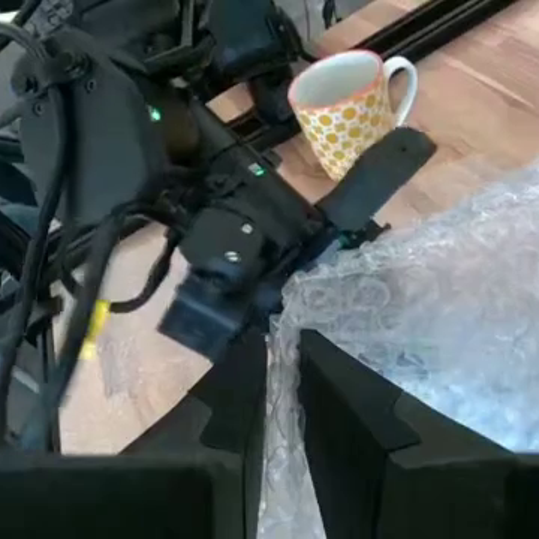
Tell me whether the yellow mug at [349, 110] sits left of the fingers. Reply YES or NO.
NO.
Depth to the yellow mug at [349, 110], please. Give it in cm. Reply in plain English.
The distance from the camera to the yellow mug at [349, 110] is 39.6 centimetres.
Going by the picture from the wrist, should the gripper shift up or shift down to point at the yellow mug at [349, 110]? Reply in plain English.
To point straight at the yellow mug at [349, 110], the robot's hand shifts in its camera picture up.
